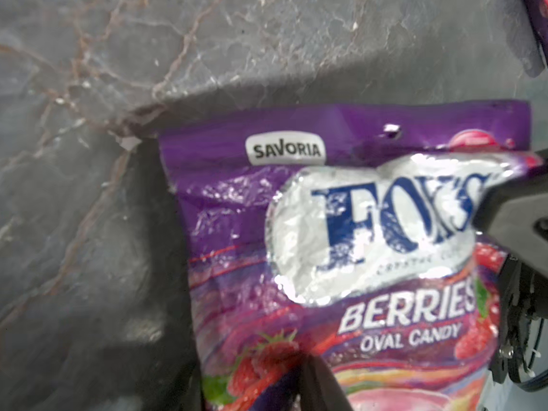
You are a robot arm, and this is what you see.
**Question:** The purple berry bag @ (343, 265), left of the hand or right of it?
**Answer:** right

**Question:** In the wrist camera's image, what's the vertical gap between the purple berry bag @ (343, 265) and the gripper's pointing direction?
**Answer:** up by 37 millimeters

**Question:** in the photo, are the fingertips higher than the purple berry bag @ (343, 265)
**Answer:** no

